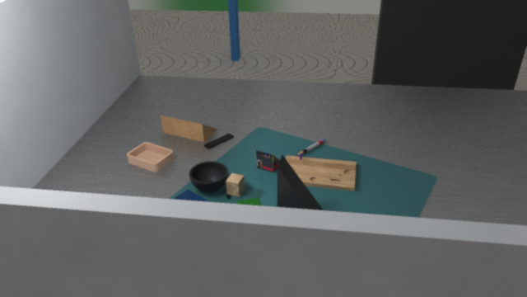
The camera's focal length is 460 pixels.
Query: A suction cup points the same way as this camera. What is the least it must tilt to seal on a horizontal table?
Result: 58 degrees
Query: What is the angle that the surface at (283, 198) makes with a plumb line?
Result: 0 degrees
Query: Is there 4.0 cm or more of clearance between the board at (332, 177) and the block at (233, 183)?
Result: yes
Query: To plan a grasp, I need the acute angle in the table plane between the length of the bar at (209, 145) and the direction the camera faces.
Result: 47 degrees
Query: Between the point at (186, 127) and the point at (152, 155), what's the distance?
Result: 11.8 cm
